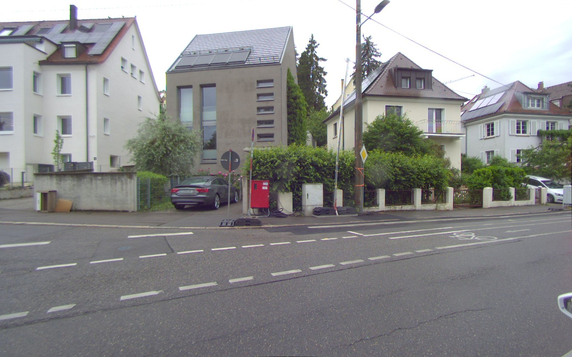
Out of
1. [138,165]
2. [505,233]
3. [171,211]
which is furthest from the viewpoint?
[138,165]

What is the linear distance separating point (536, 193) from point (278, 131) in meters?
18.0

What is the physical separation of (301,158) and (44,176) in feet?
33.8

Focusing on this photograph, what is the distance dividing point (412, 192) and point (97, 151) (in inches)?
867

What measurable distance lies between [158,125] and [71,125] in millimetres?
12538

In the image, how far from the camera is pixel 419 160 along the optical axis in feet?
48.9

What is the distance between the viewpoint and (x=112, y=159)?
24353 millimetres

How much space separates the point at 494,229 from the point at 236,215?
7.84m

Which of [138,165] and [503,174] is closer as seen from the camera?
[138,165]

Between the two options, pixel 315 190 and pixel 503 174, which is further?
pixel 503 174

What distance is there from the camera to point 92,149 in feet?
71.5

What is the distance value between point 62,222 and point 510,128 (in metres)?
38.5

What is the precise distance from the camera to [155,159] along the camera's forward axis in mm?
14924

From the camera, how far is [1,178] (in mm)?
16877

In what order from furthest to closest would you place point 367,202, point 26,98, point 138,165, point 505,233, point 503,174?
point 26,98, point 503,174, point 138,165, point 367,202, point 505,233

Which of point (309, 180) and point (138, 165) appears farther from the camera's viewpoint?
point (138, 165)

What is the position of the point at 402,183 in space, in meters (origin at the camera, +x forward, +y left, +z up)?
(14.72, -5.71, -0.15)

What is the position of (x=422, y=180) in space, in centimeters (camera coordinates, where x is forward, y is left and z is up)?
(1515, -696, 0)

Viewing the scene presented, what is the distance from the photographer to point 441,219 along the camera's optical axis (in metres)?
11.3

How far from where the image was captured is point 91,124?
21798 millimetres

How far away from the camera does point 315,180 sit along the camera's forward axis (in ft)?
38.5

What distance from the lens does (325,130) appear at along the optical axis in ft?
130

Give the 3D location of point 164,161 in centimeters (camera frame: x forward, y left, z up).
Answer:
(1478, 626, 94)
